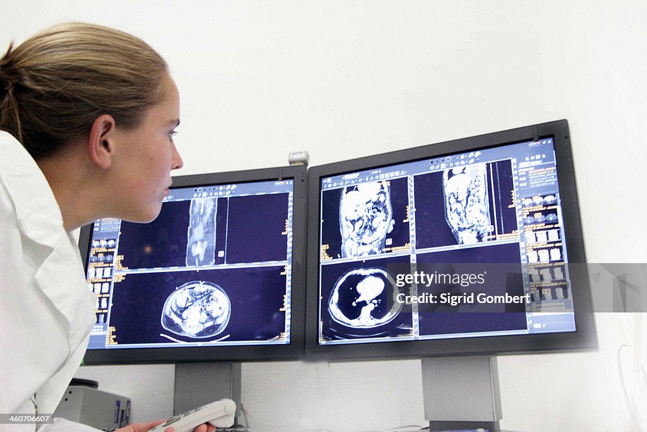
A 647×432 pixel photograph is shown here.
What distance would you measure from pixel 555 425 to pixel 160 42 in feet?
5.02

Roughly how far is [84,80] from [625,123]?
3.56ft

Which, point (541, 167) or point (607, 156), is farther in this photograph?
point (607, 156)

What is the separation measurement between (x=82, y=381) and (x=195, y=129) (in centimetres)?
79

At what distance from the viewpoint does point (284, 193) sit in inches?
51.7

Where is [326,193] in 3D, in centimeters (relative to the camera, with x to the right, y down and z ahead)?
(1, -5, 128)

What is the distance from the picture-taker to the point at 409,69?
1559 millimetres

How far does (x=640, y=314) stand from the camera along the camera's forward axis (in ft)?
3.85

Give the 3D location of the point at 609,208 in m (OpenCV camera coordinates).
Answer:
(0.61, -0.02, 1.26)

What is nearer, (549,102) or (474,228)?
(474,228)

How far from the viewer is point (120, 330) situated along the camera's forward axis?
4.21 feet

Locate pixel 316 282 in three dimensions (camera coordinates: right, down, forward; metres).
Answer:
(-0.01, 0.14, 1.21)

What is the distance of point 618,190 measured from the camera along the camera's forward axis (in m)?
1.25

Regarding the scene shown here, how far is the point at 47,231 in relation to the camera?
2.53 ft

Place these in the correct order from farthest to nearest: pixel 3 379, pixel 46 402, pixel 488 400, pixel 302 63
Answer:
pixel 302 63
pixel 488 400
pixel 46 402
pixel 3 379

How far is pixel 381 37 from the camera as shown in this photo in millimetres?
1616

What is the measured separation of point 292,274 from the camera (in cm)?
124

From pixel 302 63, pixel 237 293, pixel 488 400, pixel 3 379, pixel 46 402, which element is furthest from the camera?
pixel 302 63

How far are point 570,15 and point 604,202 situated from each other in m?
0.48

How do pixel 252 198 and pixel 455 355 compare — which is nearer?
pixel 455 355

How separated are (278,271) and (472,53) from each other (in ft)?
2.49

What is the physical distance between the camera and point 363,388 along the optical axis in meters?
1.36

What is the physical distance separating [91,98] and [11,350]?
1.27 ft
